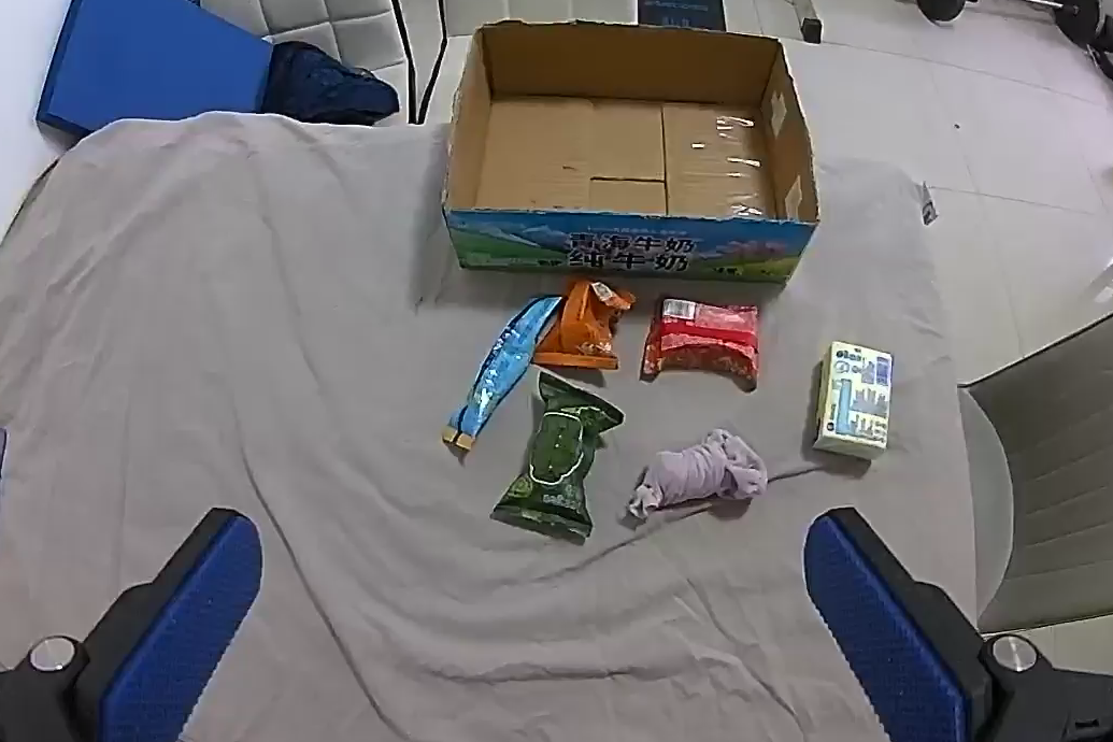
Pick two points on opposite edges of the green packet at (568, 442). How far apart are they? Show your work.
Physical size: about 12.7 cm
Endpoints: (538, 531), (586, 392)
Size in the image = sqrt((586 - 538)^2 + (531 - 392)^2) = 147 px
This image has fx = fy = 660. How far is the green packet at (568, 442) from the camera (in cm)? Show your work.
Distance from the camera = focal length * physical size / size in the image = 660 * 12.7 / 147 = 57.0 cm
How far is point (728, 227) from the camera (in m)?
0.549
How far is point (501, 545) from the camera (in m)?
0.531
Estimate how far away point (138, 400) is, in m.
0.601
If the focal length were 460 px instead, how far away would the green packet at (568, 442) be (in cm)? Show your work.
Distance from the camera = focal length * physical size / size in the image = 460 * 12.7 / 147 = 39.7 cm
